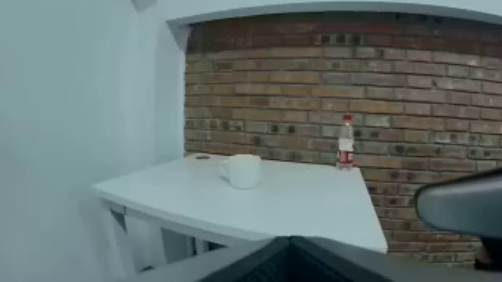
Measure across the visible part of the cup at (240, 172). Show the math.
Actual size ≈ 11.7 cm
Edges: (222, 172), (261, 172)
Size in the image = 261 − 222 = 39 px
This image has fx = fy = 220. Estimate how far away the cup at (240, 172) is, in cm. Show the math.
Depth = focal length × actual size / size in the image = 220 × 11.7 / 39 = 66.0 cm
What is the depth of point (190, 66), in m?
1.104
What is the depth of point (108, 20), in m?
0.774
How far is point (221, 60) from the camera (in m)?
1.056
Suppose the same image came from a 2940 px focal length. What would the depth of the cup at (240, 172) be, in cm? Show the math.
Depth = focal length × actual size / size in the image = 2940 × 11.7 / 39 = 882.0 cm
